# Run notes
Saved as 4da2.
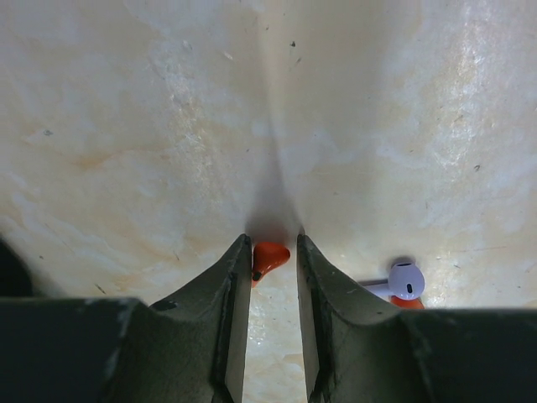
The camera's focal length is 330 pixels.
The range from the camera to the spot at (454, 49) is 0.102 meters.
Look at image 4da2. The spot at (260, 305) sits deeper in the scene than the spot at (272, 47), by 0.070 meters.
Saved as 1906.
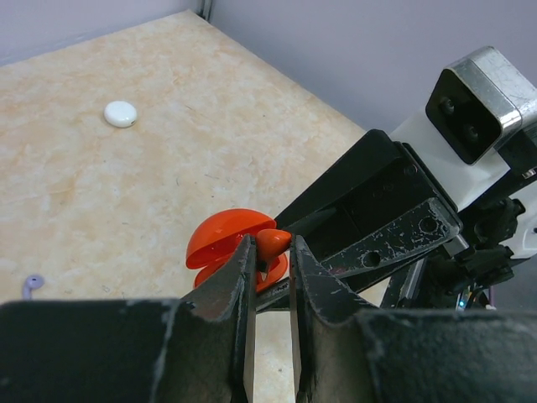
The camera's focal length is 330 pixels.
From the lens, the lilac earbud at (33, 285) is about 0.354 meters away.
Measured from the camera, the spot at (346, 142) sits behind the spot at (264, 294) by 0.534 meters.
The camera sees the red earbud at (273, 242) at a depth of 0.137 meters.
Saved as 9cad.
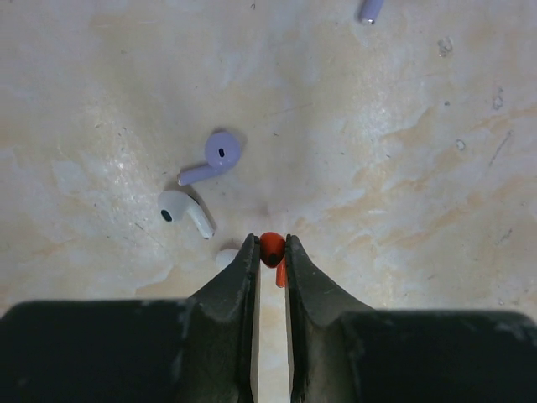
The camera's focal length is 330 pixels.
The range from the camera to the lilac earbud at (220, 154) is 0.140 meters.
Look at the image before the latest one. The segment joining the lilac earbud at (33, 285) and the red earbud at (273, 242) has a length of 0.348 meters.
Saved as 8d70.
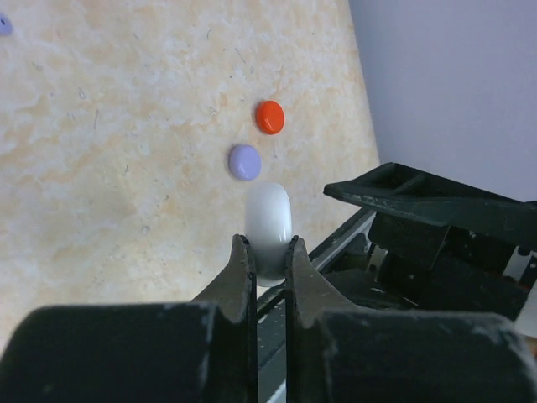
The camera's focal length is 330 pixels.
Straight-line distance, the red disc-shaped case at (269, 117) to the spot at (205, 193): 0.150 meters.
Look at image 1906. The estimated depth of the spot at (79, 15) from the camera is 0.586 meters.
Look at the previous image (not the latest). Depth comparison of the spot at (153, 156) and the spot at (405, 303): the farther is the spot at (405, 303).
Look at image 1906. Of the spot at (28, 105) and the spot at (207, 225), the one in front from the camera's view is the spot at (207, 225).
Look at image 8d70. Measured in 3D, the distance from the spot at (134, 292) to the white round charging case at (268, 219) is 0.268 meters.
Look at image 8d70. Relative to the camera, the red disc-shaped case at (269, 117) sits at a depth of 0.473 meters.
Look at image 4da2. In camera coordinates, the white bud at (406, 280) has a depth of 0.144 meters.
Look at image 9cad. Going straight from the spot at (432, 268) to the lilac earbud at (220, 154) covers 0.140 meters.
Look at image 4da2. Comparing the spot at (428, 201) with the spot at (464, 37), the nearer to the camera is the spot at (464, 37).
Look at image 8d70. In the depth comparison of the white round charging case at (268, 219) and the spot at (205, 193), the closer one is the white round charging case at (268, 219).
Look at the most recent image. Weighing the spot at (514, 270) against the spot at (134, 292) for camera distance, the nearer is the spot at (514, 270).
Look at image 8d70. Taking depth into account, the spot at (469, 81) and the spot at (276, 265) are 0.725 meters apart.
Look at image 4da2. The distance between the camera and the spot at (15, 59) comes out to 0.118 meters.
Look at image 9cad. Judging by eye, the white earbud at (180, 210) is 0.150 meters from the camera.
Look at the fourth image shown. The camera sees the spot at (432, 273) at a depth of 0.216 meters.
